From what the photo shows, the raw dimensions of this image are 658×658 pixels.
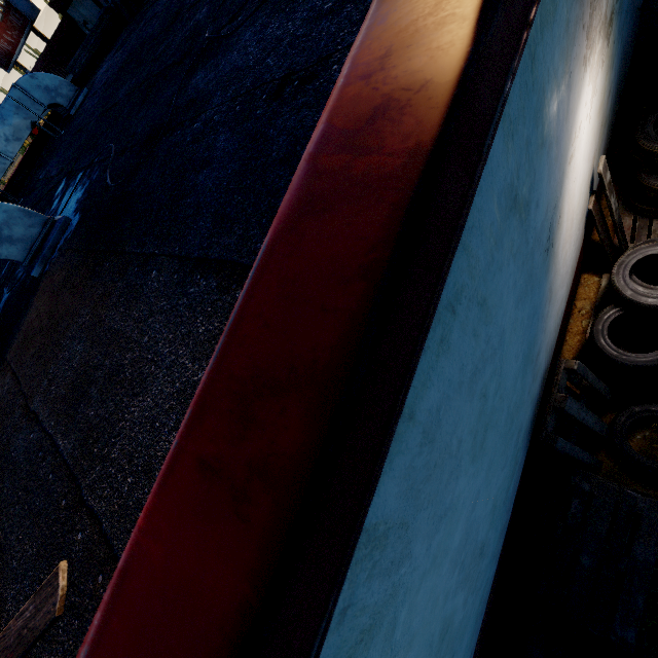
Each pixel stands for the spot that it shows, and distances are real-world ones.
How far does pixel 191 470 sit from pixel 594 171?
13.7 feet

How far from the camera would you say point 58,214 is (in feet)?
9.90

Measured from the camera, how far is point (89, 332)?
1525 millimetres

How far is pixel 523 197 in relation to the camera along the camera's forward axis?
1.33m

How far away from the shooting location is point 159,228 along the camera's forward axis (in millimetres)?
1507

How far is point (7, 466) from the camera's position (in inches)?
58.9

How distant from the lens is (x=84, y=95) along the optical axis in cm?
542

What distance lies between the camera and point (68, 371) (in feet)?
4.92

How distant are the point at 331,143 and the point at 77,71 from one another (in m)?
8.27

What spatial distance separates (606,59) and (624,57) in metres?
1.58

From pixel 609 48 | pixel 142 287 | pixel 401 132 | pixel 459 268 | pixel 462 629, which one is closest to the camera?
pixel 401 132

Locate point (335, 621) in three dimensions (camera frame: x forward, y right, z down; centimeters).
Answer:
(75, 2, 67)

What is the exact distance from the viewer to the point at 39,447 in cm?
137

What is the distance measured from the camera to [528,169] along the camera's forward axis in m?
1.31

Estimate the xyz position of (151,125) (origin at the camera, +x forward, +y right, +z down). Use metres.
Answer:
(2.27, -1.23, -1.40)

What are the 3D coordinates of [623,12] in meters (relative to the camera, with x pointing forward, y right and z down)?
(2.63, 2.36, -2.53)

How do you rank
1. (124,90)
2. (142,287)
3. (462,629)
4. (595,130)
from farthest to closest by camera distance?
(124,90), (595,130), (462,629), (142,287)

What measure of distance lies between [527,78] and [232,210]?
42.8 inches

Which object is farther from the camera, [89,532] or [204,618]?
[89,532]

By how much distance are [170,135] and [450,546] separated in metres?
2.64

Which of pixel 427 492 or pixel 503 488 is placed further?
pixel 503 488

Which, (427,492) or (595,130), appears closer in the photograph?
(427,492)

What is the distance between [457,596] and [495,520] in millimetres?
753
